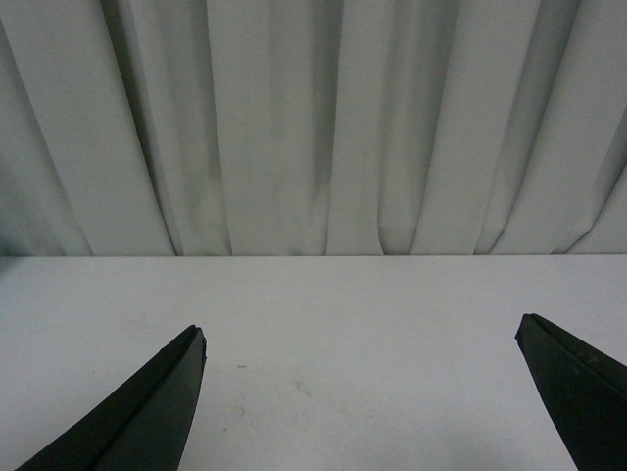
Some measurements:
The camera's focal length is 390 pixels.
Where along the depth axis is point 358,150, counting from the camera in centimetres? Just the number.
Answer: 48.2
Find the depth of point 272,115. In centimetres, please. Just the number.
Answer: 46.7
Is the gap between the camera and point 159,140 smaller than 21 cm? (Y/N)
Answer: N.
